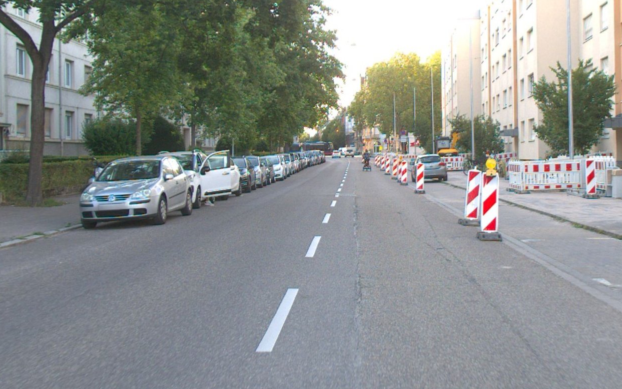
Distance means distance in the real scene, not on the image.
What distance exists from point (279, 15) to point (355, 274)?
1452 centimetres

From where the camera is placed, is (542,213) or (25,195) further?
(25,195)

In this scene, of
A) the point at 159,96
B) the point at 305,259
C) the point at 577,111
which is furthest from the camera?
the point at 159,96

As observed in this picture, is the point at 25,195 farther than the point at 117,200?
Yes

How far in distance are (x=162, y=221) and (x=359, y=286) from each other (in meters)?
9.15

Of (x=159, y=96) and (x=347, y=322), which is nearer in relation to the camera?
(x=347, y=322)

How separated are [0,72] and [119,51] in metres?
11.4

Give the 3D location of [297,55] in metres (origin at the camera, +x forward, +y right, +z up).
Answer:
(75.80, -1.26, 12.45)

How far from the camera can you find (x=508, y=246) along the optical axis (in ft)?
44.7

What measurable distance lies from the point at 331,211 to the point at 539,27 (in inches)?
1219

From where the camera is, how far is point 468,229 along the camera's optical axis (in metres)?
16.9

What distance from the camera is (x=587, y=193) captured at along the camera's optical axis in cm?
2531

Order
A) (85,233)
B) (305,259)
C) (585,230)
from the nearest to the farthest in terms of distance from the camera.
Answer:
1. (305,259)
2. (585,230)
3. (85,233)

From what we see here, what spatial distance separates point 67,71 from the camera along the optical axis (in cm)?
5147

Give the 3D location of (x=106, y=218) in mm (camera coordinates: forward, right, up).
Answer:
(17436, -4268, -466)

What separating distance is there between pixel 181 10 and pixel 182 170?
5047 millimetres

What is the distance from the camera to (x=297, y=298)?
880cm

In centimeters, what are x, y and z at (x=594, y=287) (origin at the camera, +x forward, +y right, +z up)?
(938, 334, -105)

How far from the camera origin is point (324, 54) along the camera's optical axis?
72.9 m

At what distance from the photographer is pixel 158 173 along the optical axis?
18664 mm

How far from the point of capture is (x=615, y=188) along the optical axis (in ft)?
82.3

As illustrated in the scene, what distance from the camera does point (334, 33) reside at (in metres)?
73.6

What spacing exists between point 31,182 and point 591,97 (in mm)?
22640
